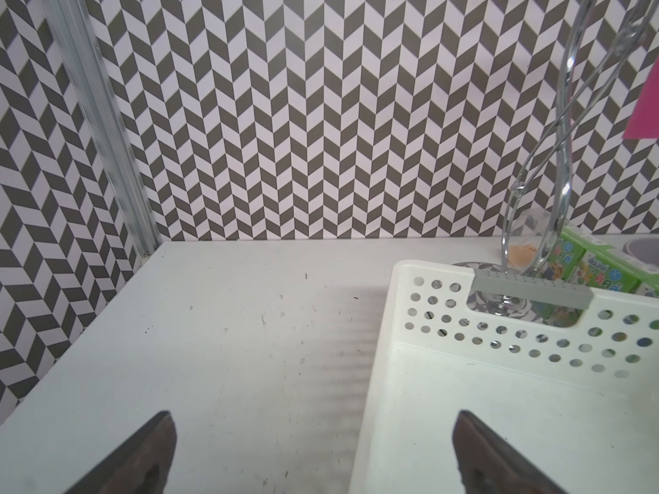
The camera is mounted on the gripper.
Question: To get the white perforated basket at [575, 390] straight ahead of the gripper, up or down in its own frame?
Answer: down

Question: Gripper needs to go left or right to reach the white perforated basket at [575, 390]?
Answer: right

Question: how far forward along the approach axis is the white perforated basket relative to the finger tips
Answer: ~107 millimeters

